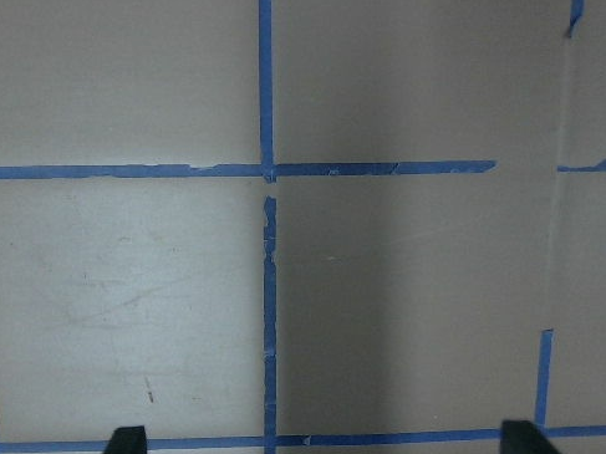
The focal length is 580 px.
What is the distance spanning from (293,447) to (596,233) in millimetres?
317

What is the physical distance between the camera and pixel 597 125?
47.9 centimetres

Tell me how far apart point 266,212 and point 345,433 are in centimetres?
20.9

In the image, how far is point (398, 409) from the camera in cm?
51.0

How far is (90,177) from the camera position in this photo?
1.476 ft

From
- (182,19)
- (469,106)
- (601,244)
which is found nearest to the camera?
(182,19)

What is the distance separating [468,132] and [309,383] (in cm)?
24.8

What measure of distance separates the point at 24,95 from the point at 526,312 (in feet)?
1.47

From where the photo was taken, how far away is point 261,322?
48.5 cm

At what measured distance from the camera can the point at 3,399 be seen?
1.562ft

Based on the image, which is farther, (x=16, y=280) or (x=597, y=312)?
(x=597, y=312)

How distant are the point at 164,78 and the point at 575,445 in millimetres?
479

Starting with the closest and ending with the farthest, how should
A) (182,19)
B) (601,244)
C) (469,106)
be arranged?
(182,19) → (469,106) → (601,244)

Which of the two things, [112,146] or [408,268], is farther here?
[408,268]

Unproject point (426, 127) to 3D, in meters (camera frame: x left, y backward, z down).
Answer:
(-0.098, -0.467, -0.080)

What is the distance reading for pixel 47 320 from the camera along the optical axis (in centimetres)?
46.7

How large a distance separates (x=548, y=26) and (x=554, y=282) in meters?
0.21

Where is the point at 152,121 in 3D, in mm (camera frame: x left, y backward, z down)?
(118, -446, -83)

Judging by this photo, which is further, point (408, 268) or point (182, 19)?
point (408, 268)

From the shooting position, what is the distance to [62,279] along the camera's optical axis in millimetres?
462

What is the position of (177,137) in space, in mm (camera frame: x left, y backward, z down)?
(99, -450, -71)

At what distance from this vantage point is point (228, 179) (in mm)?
460

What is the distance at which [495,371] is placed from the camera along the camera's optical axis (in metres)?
0.51
